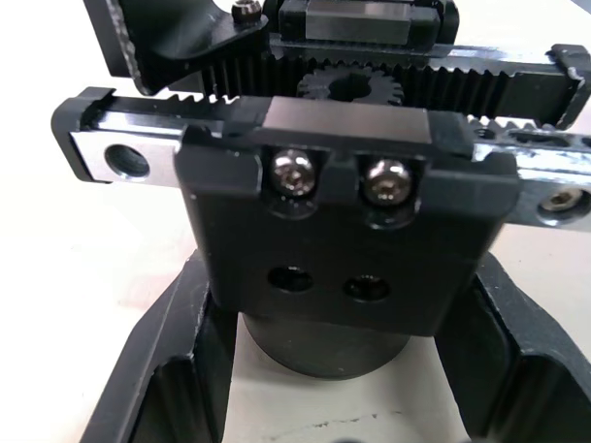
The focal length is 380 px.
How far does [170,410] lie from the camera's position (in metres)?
0.059

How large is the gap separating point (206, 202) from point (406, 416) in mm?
68

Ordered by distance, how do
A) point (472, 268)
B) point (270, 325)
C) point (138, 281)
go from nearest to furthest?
point (472, 268) < point (270, 325) < point (138, 281)

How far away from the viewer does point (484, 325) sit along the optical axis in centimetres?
6.4

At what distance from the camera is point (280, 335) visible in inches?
2.92

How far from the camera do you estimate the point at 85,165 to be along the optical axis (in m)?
0.060

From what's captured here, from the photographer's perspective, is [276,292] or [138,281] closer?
[276,292]

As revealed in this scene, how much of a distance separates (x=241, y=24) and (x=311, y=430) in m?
0.082

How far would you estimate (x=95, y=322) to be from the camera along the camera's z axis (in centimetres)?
9.4

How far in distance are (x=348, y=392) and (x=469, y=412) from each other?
0.090ft

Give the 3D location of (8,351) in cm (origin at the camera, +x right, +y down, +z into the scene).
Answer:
(-6.8, 3.1, 8.9)

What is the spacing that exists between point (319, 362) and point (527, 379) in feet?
0.119

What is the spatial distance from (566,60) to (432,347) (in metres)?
0.067

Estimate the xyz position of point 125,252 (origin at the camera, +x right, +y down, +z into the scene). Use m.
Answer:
(-0.048, 0.009, 0.107)

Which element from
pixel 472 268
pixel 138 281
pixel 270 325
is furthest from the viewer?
pixel 138 281

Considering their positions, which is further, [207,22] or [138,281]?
[138,281]

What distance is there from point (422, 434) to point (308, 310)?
0.048 metres

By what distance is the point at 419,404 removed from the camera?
0.085 meters

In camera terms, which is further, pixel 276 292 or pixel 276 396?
pixel 276 396

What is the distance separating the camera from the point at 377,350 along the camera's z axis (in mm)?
76

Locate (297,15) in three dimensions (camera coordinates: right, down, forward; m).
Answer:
(0.000, -0.037, 0.068)

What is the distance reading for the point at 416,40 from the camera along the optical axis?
65 mm

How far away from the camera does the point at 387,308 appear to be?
0.182 feet
